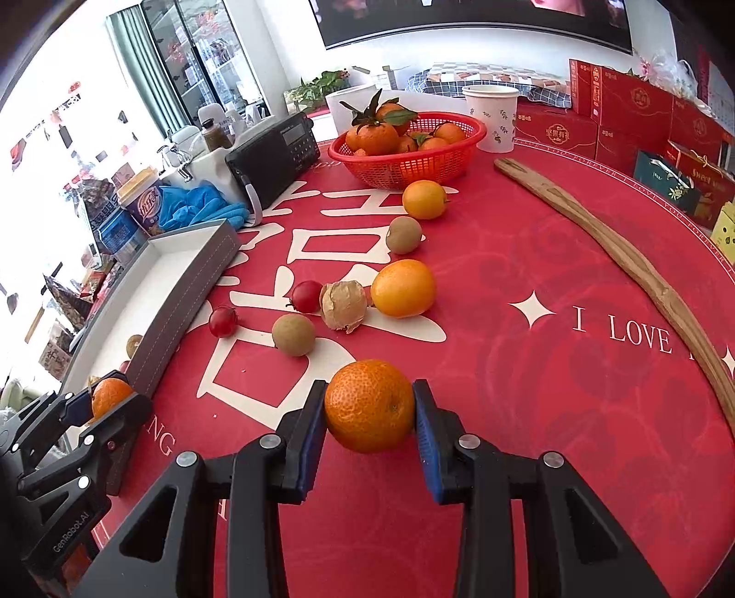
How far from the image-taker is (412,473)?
4.55 inches

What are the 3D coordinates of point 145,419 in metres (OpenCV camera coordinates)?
(-0.126, 0.059, 0.114)

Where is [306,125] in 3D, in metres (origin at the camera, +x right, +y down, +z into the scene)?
(-0.095, -0.280, 0.344)

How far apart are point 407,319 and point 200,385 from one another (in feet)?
0.509

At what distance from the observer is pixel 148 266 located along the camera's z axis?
12.74 inches

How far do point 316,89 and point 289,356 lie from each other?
194.2 centimetres

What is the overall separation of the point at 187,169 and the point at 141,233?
13.3 cm

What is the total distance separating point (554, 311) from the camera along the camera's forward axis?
0.145 meters

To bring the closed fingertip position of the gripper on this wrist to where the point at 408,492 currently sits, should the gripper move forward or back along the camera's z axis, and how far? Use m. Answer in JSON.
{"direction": "back", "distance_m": 0.019}

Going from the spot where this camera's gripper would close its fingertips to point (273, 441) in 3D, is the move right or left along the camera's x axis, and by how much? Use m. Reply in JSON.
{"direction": "left", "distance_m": 0.031}

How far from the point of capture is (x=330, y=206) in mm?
281

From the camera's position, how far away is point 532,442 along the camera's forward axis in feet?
0.354

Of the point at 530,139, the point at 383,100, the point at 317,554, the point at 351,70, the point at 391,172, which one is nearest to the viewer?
the point at 317,554

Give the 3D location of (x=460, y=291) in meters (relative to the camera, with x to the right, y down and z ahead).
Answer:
(0.057, -0.014, 0.172)

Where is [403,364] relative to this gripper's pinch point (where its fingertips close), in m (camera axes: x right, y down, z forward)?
(0.017, -0.009, 0.023)

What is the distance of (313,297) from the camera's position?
0.181m

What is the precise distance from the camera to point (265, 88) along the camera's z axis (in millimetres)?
1386

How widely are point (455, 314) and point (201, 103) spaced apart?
111.75 inches

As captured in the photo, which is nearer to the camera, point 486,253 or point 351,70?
point 486,253

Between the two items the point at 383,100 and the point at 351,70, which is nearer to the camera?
the point at 383,100

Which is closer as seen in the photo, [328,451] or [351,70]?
[328,451]

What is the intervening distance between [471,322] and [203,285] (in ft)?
0.747

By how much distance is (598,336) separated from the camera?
12.7 centimetres

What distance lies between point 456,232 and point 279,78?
7.106 feet

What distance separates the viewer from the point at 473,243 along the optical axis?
0.196m

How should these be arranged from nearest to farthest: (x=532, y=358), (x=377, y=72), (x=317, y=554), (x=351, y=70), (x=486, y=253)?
1. (x=317, y=554)
2. (x=532, y=358)
3. (x=486, y=253)
4. (x=377, y=72)
5. (x=351, y=70)

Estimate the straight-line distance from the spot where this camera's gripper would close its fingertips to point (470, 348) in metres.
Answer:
0.059
